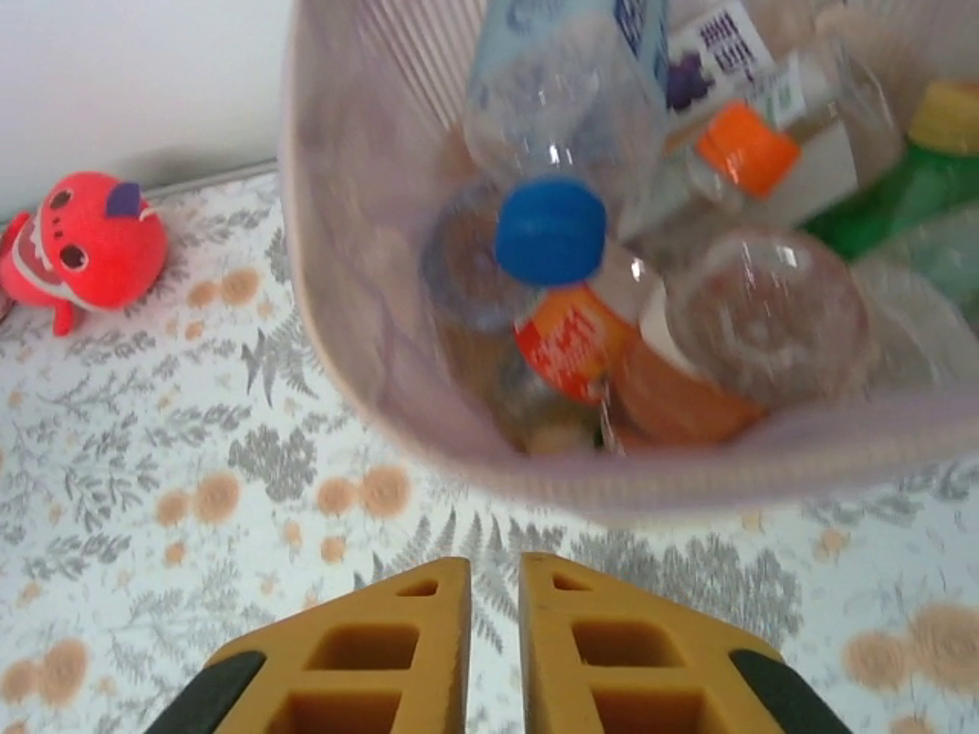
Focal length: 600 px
Let's figure out how wide the blue cap located at [551, 230] is.
3.1 centimetres.
Pick the farther one: the blue cap located at [551, 230] or the orange cap located at [745, 146].
The orange cap.
distance from the blue cap located at [551, 230] to the orange cap located at [745, 146]?
7.8 centimetres.
